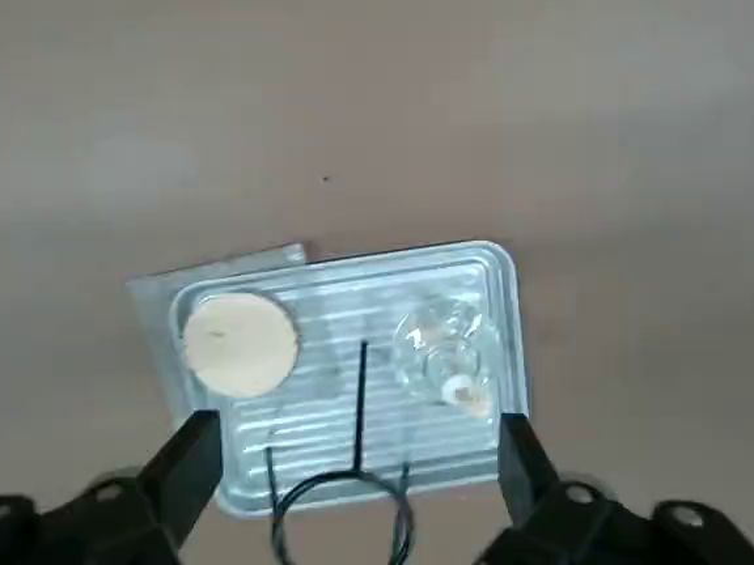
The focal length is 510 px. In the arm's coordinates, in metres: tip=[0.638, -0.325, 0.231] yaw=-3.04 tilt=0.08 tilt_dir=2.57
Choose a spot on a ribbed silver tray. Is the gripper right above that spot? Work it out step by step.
Ribbed silver tray: pixel (342, 302)
Where the gripper would land: (364, 271)
Offset right in the picture ~ -0.018 m
Offset up in the picture ~ -0.024 m
Picture right, in the arm's axes = (cos(yaw), sin(yaw)) = (cos(-3.04), sin(-3.04)) = (-0.995, -0.101)
Picture up, in the arm's axes = (-sin(yaw), cos(yaw)) = (0.101, -0.995)
Move = offset right * picture right + offset up * picture up = -0.018 * (-0.995, -0.101) + (-0.024) * (0.101, -0.995) = (0.015, 0.026) m
New position = tip + move = (0.638, -0.325) + (0.015, 0.026) = (0.653, -0.299) m
Length of the move = sqrt(0.015**2 + 0.026**2) = 0.030 m
Lined up (within 0.02 m)? 0.030 >= 0.02, so no
